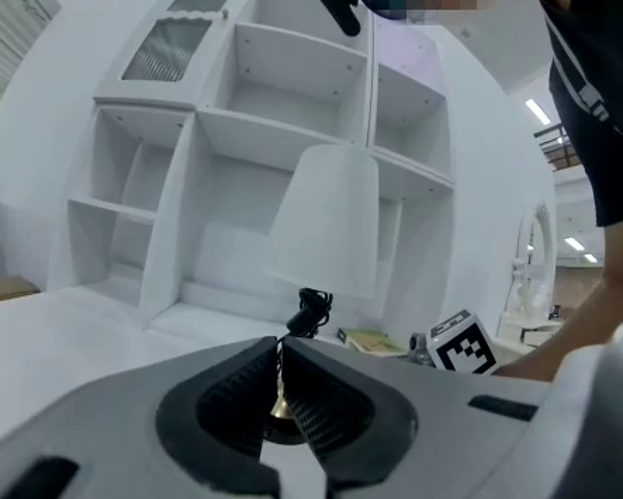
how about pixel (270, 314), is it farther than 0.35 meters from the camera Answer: Yes
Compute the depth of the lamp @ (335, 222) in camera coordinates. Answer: Estimated at 22.8 centimeters.
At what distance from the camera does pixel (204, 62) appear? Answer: Maybe 34.2 centimeters.
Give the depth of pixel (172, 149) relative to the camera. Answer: Estimated at 54.7 centimeters.
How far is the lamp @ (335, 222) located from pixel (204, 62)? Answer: 49.1 centimeters or so.
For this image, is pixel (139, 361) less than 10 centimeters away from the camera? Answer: No
